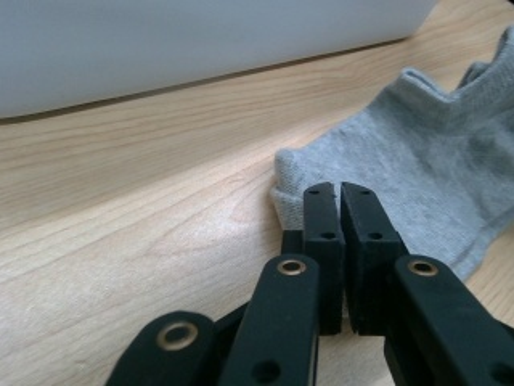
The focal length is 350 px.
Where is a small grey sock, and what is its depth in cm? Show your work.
Position in the image: (437, 148)
Edge pixels: (395, 82), (495, 237)
Size in the image = sqrt((495 - 395)**2 + (237 - 82)**2) = 184 px
Actual size ~ 8.3 cm
Distance = focal length * actual size / size in the image = 350 * 8.3 / 184 = 15.8 cm
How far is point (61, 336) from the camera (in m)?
0.09
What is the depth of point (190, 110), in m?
0.15
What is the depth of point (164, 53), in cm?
13.7
